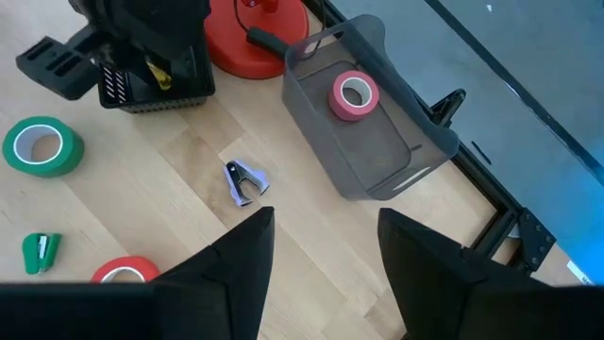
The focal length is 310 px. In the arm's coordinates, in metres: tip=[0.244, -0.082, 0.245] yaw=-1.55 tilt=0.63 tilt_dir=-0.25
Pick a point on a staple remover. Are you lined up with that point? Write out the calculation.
Staple remover: pixel (236, 180)
Spot straight below the gripper: (268, 238)
Offset right in the image ≈ -0.040 m
Offset up in the image ≈ 0.064 m
Image right, in the arm's axes = (cos(yaw), sin(yaw)) = (cos(-1.55), sin(-1.55)) = (0.021, -1.000)
Image up, in the arm's axes = (-sin(yaw), cos(yaw)) = (1.000, 0.021)
Move = offset right × image right + offset up × image up = -0.040 × (0.021, -1.000) + 0.064 × (1.000, 0.021) = (0.063, 0.041) m
Goal = tip + move = (0.244, -0.082) + (0.063, 0.041) = (0.307, -0.041) m
Length of the move = √(0.063² + 0.041²) = 0.075 m
Lined up (within 0.02 m)? 0.075 ≥ 0.02, so no
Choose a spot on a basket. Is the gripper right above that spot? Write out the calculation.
Basket: pixel (156, 87)
Spot straight below the gripper: (268, 238)
Offset right in the image ≈ -0.139 m
Offset up in the image ≈ 0.174 m
Image right, in the arm's axes = (cos(yaw), sin(yaw)) = (cos(-1.55), sin(-1.55)) = (0.021, -1.000)
Image up, in the arm's axes = (-sin(yaw), cos(yaw)) = (1.000, 0.021)
Move = offset right × image right + offset up × image up = -0.139 × (0.021, -1.000) + 0.174 × (1.000, 0.021) = (0.171, 0.143) m
Goal = tip + move = (0.244, -0.082) + (0.171, 0.143) = (0.415, 0.061) m
Length of the move = √(0.171² + 0.143²) = 0.223 m
Lined up (within 0.02 m)? 0.223 ≥ 0.02, so no
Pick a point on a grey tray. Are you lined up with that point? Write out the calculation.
Grey tray: pixel (377, 151)
Spot straight below the gripper: (268, 238)
Offset right in the image ≈ 0.145 m
Offset up in the image ≈ 0.115 m
Image right, in the arm's axes = (cos(yaw), sin(yaw)) = (cos(-1.55), sin(-1.55)) = (0.021, -1.000)
Image up, in the arm's axes = (-sin(yaw), cos(yaw)) = (1.000, 0.021)
Move = offset right × image right + offset up × image up = 0.145 × (0.021, -1.000) + 0.115 × (1.000, 0.021) = (0.118, -0.143) m
Goal = tip + move = (0.244, -0.082) + (0.118, -0.143) = (0.362, -0.225) m
Length of the move = √(0.118² + (-0.143)²) = 0.185 m
Lined up (within 0.02 m)? 0.185 ≥ 0.02, so no
